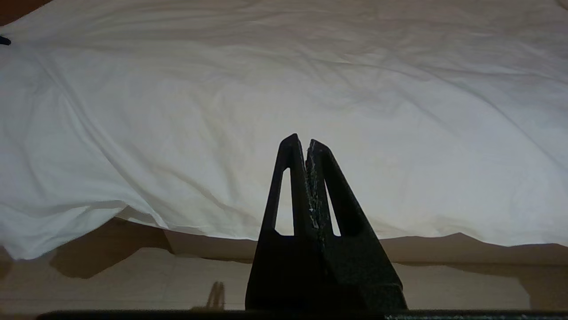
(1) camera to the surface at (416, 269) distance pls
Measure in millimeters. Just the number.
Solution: 817
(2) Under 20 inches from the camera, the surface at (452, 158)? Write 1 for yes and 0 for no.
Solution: 1
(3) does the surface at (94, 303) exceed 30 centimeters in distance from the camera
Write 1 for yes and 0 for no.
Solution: 1
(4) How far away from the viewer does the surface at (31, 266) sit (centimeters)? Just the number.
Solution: 79.7
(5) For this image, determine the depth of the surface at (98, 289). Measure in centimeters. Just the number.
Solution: 76.2
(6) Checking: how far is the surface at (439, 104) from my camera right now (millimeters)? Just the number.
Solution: 422
